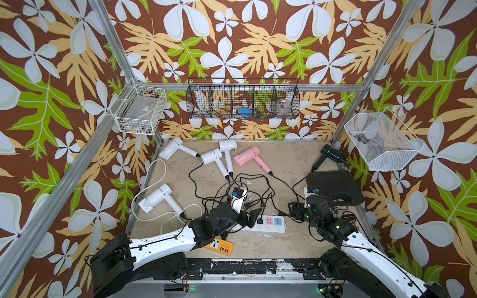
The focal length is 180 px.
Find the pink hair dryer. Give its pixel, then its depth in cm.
(252, 153), 109.4 cm
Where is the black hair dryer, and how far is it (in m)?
(328, 150), 1.110 m
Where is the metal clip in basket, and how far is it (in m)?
(361, 137), 0.874 m
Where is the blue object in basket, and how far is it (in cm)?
(246, 112), 95.7 cm
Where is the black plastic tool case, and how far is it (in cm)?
(336, 188), 94.2 cm
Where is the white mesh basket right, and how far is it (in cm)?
(383, 142), 83.2 cm
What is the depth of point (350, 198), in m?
0.91
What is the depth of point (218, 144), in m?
1.12
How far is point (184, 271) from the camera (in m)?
0.65
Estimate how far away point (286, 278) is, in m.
0.74
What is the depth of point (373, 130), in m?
0.91
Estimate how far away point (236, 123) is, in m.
1.16
